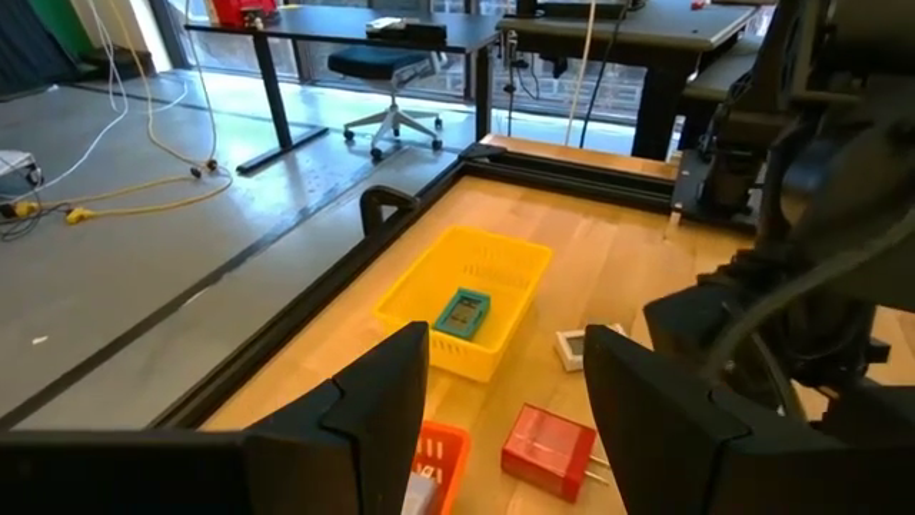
- How much distance separates the camera from the orange bin at (443,444)? Report lengths in centimeters. No need to be exact. Answer in a sentence.
- I'd say 29 cm.
- Is the yellow bin at (491,263) within 5 cm of the gripper's line of approach? Answer yes or no.
- no
- Please say distance from gripper finger tip until the red block at (548,445). Report lengths in centimeters. No need to be exact. Tell me briefly.
- Estimated at 24 cm.
- you need to point at the orange bin at (443,444) - up or down in your camera picture? Tell me briefly.
- Down, toward the orange bin at (443,444).
- Find the distance between the yellow bin at (491,263) and the camera. Report lengths in centimeters. No need to be exact. Tell me briefly.
- Looks like 49 cm.
- right of the claw: the orange bin at (443,444)? Answer yes or no.
- no
